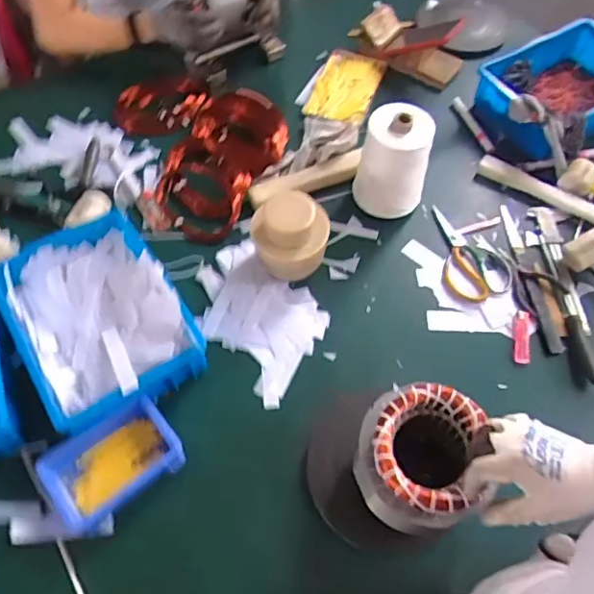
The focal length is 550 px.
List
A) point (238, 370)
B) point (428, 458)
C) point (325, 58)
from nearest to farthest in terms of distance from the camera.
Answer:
point (428, 458) → point (238, 370) → point (325, 58)

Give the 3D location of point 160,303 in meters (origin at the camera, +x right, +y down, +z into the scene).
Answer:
(-0.185, 0.008, 0.744)

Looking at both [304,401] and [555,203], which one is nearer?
[304,401]

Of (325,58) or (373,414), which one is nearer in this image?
(373,414)

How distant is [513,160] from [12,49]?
1378 millimetres

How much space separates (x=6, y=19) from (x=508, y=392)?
1.53m

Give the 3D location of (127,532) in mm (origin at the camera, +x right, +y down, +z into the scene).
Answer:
(-221, 307, 729)

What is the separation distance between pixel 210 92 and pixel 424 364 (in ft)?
2.37

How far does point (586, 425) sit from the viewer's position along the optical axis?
0.75m

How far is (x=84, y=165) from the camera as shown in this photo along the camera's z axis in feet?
3.17

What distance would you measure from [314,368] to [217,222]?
1.023ft

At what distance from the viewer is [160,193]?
0.91m

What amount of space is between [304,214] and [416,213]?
0.823 feet

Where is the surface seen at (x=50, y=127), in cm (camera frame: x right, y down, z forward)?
(-46.6, -32.1, 102.7)

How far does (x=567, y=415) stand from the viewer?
761 mm

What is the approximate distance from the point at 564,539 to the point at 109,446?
52.7 cm

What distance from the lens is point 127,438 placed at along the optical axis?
71.0 cm

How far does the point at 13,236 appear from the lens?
0.89 metres

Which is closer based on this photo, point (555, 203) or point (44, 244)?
point (44, 244)

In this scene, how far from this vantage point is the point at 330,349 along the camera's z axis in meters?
0.80

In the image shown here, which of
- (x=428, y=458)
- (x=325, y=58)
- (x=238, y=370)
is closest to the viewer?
(x=428, y=458)

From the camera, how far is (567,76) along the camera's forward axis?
1.10 metres

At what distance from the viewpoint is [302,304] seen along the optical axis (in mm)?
831
